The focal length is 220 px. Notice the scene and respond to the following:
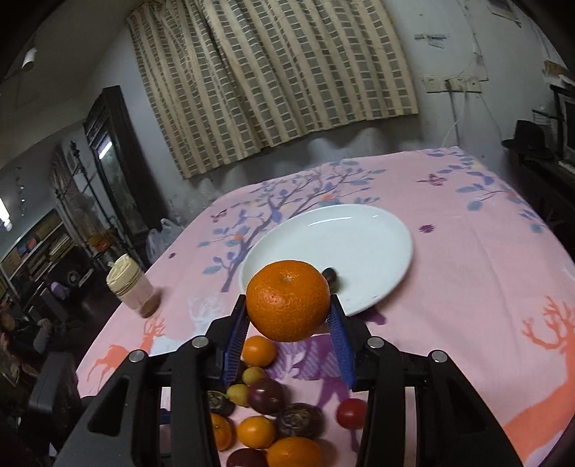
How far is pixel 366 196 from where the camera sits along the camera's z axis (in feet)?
1.491

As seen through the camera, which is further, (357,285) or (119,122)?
(119,122)

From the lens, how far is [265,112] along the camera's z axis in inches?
34.14

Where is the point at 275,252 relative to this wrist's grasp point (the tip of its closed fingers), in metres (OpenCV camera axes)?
(-0.025, -0.023, 0.260)

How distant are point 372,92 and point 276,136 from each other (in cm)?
47.7

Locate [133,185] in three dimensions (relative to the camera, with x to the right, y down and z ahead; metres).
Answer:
(-1.142, -0.435, 1.289)

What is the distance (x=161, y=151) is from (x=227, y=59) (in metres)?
0.872

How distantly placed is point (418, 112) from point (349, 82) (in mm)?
340

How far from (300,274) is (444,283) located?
0.690 ft

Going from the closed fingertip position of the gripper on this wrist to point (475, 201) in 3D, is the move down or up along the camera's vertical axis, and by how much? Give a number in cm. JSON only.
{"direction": "up", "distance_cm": 11.4}

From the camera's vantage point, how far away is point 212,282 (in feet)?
1.310

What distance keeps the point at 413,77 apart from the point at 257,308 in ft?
3.851

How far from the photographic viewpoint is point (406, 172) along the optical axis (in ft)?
1.577

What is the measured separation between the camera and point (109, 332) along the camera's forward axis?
0.366 meters

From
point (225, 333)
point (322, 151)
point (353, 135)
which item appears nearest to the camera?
point (225, 333)

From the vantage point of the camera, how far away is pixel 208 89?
0.874 meters

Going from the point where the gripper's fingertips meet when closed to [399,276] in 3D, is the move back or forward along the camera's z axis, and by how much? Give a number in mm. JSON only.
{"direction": "forward", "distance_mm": 93}

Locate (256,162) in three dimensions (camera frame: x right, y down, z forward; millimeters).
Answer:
(-185, -470, 1197)

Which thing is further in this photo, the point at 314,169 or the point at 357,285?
the point at 314,169

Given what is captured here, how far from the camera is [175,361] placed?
62mm

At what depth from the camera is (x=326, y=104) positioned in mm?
840

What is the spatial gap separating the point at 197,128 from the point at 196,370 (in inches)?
53.03

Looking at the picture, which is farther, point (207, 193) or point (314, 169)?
point (207, 193)

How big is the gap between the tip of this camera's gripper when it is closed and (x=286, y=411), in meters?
0.115

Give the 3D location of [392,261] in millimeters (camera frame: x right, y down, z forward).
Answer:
(138, 22, 271)

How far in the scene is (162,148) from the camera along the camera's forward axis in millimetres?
1288

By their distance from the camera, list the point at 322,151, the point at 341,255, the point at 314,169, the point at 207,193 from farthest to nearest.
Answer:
1. the point at 207,193
2. the point at 322,151
3. the point at 314,169
4. the point at 341,255
